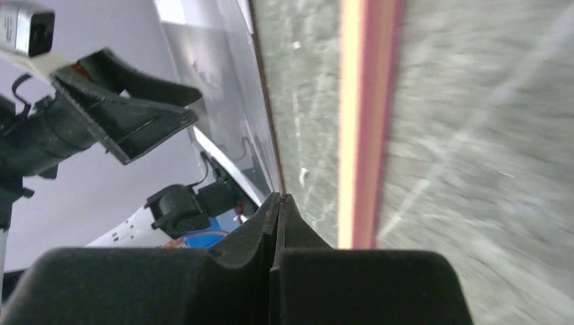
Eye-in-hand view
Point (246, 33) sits 291 millimetres from the camera.
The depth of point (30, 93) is 564 millimetres.
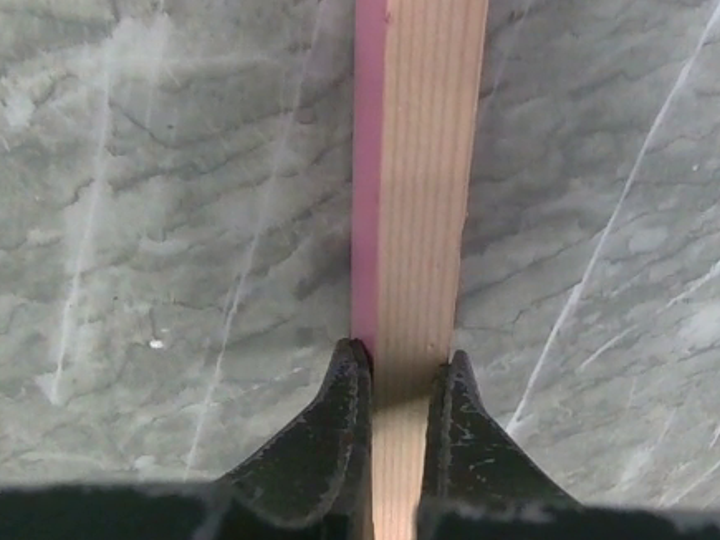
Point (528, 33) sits 127 millimetres from the camera.
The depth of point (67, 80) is 115 millimetres.
